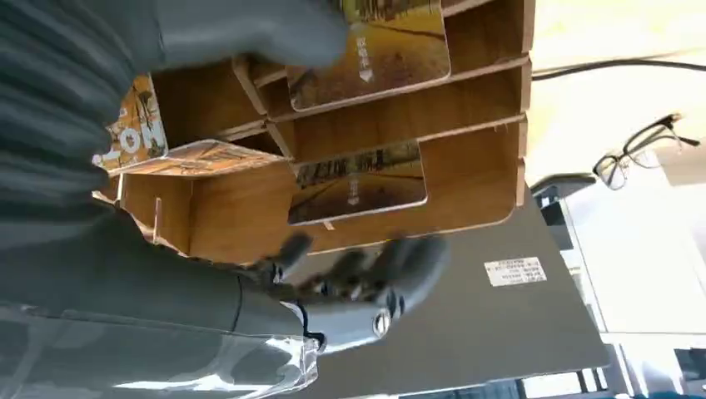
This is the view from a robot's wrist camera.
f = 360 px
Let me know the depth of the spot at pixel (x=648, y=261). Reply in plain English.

Approximately 48.5 cm.

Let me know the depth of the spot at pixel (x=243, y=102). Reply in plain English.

Approximately 15.2 cm.

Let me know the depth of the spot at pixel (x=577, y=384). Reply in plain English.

Approximately 496.7 cm.

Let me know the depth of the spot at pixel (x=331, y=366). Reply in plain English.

Approximately 35.3 cm.

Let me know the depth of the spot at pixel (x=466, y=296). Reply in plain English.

Approximately 39.3 cm.

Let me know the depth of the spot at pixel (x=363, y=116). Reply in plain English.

Approximately 17.0 cm.

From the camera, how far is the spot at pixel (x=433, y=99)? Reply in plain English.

Depth: 16.0 cm.

